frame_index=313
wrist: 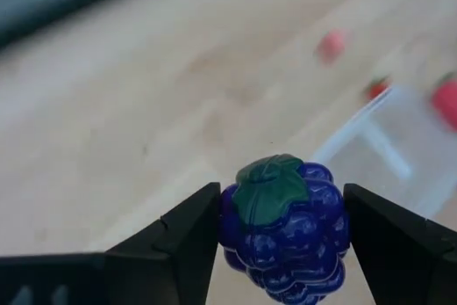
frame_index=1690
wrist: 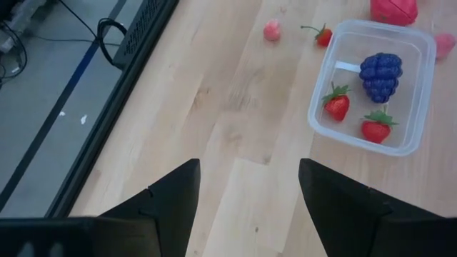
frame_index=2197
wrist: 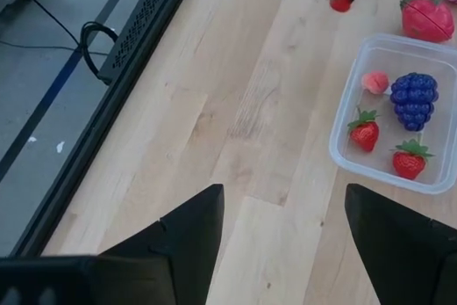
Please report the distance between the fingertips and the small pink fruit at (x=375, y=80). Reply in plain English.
The small pink fruit at (x=375, y=80) is 28.3 cm away.

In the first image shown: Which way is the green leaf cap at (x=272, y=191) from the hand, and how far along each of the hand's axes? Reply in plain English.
0.6 cm left, 1.1 cm up and 1.4 cm back, gripper frame.

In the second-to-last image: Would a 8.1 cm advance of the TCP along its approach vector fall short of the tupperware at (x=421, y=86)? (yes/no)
yes

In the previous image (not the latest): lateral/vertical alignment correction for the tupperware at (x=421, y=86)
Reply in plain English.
Adjust 21.7 cm right and 1.3 cm up.

